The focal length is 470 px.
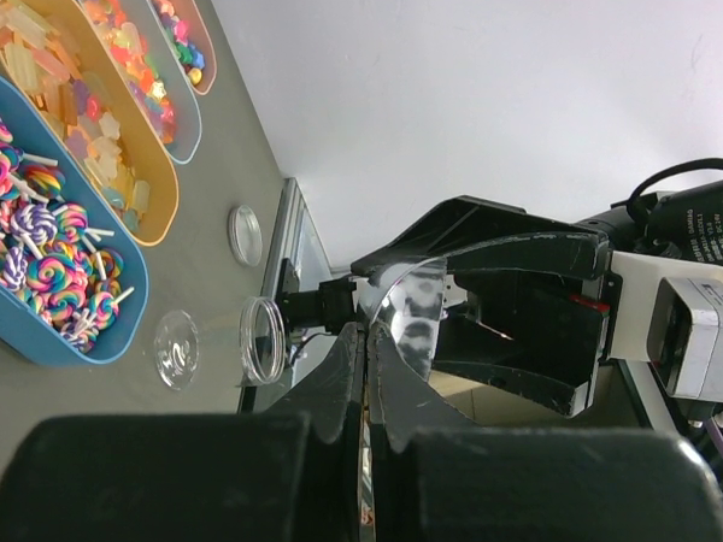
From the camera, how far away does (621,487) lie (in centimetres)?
3.1

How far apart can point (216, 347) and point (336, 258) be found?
1.888ft

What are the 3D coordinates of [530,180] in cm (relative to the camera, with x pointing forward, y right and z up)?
(93.0, 33.5, 18.0)

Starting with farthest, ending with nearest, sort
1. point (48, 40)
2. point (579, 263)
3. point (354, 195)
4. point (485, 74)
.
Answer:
point (354, 195) → point (485, 74) → point (48, 40) → point (579, 263)

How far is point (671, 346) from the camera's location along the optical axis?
201 millimetres

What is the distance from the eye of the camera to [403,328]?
16.0 centimetres

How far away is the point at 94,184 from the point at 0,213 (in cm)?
9.2

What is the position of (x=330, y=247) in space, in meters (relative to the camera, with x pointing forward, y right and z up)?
(1.076, -0.070, 0.053)

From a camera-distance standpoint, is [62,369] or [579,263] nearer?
[579,263]

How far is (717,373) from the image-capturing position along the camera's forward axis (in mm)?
185

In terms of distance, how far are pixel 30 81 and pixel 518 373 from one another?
35.0 cm

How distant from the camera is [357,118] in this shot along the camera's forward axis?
0.855 m

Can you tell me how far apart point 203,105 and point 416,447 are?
2.040 ft

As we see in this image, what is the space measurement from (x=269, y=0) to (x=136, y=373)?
593 mm

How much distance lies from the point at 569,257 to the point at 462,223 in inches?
2.20

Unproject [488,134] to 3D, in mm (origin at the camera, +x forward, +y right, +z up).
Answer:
(864, 234, 252)

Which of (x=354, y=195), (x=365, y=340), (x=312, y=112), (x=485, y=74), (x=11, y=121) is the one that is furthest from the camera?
(x=354, y=195)

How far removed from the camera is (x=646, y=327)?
22.9 centimetres

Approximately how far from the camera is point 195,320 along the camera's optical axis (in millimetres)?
507

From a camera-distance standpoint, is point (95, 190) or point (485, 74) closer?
point (95, 190)

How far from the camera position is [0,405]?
0.906 feet

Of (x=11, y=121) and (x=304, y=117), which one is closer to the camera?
(x=11, y=121)

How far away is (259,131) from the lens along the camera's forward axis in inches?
30.66
